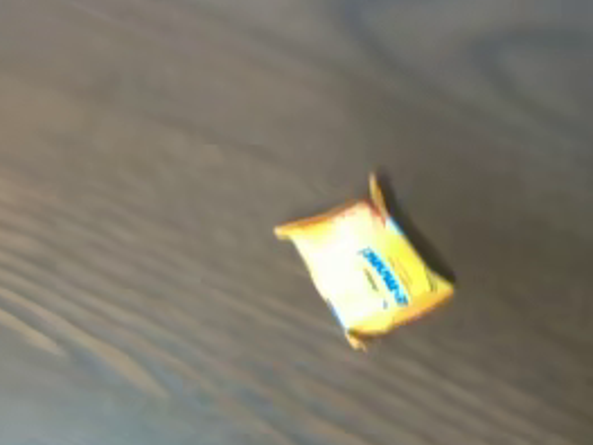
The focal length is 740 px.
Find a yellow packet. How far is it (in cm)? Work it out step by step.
Location: (377, 285)
Opposite edges: (330, 210), (406, 322)
Size in pixels = √((406 - 330)² + (322 - 210)²) = 135 px
Actual size ≈ 6.8 cm
Depth = focal length · actual size / size in pixels = 740 · 6.8 / 135 = 37.3 cm
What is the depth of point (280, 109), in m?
0.423
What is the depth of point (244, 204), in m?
0.409
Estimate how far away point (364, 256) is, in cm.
36.6
